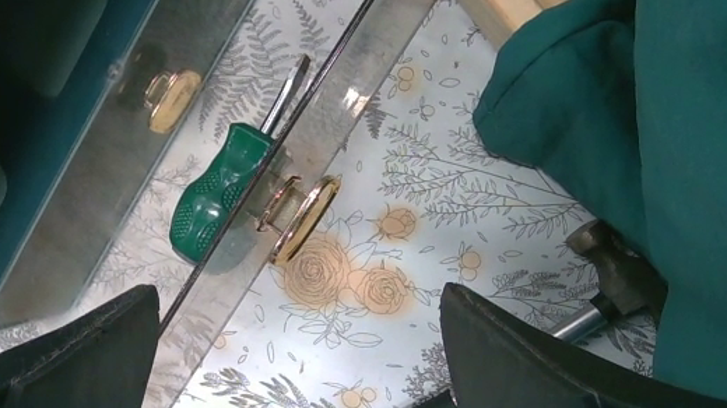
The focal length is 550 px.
If I nudge the hammer at <631, 287> horizontally to decrease its separation from the gripper, does it move left or right? -> Left
Would the left-right distance between the green-handled screwdriver at <206, 206> and the hammer at <631, 287> start shrinking if the green-handled screwdriver at <206, 206> rolled toward the left of the picture? -> No
Once the photo is flipped left to right, which side of the frame holds the green-handled screwdriver at <206, 206>, right or left? -> Right
